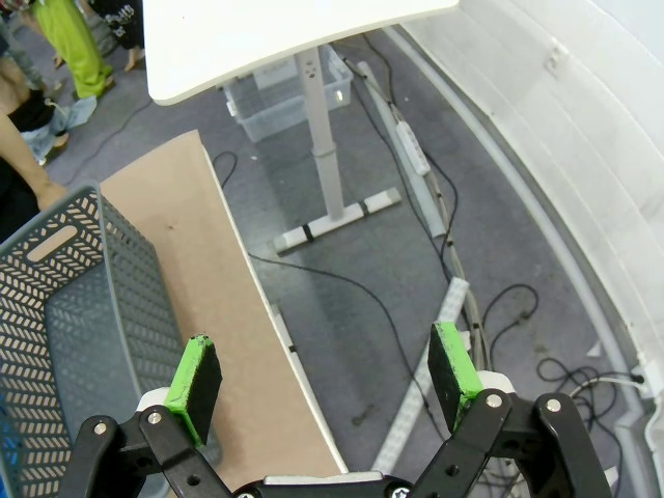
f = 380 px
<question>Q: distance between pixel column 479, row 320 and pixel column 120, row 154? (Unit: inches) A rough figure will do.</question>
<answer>roughly 72 inches</answer>
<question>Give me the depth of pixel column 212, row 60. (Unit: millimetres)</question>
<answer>553 millimetres, roughly.</answer>
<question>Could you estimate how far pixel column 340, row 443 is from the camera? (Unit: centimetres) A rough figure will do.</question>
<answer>Its depth is about 113 centimetres.</answer>
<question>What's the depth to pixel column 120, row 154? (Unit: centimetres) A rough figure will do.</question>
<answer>Approximately 168 centimetres.</answer>
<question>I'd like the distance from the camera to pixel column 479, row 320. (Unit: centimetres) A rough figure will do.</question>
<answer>The camera is 122 centimetres from pixel column 479, row 320.</answer>
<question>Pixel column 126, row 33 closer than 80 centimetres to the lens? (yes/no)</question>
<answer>No.</answer>
